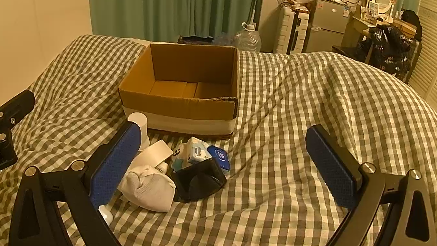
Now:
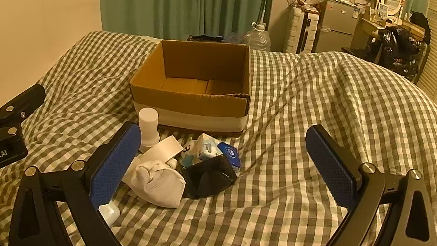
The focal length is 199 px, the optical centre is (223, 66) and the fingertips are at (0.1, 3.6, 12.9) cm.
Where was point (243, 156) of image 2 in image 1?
[233, 159]
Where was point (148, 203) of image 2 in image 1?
[140, 208]
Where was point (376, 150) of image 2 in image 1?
[366, 151]
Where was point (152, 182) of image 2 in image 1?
[142, 187]
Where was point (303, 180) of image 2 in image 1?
[293, 182]
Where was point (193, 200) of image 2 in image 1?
[183, 203]
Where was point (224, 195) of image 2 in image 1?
[214, 198]
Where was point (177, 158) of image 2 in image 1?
[168, 162]
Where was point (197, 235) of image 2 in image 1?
[188, 239]
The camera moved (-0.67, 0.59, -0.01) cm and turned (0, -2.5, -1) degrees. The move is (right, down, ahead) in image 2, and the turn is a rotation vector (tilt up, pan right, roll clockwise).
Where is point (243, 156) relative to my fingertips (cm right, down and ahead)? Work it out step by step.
In image 1: (233, 159)
Lens distortion: small
Corrected for the turn = (233, 159) rotated by (0, 2.5, 1) degrees = (240, 160)
Shift in y = 160 - 156 = 4 px, too small to triangulate
Depth ~ 32.1 cm
Right of the camera ~ 3.5 cm
Down from the camera ~ 15.6 cm
From the fingertips = (right, down, depth) - fingertips = (3.5, 15.6, 32.1) - (0.1, 3.6, 12.9) = (3.4, 12.0, 19.2) cm
Between the fingers? no
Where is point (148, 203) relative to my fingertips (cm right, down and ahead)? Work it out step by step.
In image 1: (140, 208)
Lens distortion: too large to triangulate
Depth ~ 21.0 cm
Right of the camera ~ -10.2 cm
Down from the camera ~ 18.7 cm
From the fingertips = (right, down, depth) - fingertips = (-10.2, 18.7, 21.0) - (0.1, 3.6, 12.9) = (-10.3, 15.1, 8.1) cm
Between the fingers? no
